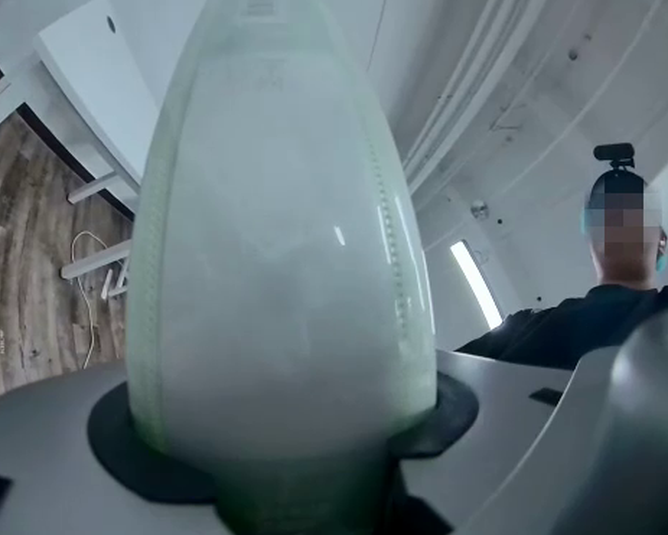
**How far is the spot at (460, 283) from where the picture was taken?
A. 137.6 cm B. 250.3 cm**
B

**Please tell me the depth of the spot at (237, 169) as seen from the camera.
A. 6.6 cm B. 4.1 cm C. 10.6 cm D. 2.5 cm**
A

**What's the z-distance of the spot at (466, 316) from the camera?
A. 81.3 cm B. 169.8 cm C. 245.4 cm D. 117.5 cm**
C

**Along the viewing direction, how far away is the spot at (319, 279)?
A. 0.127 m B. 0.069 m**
B

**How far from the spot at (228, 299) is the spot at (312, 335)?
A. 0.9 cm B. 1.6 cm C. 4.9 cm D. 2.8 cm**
D

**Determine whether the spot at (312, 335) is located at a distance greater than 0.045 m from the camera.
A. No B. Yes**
B

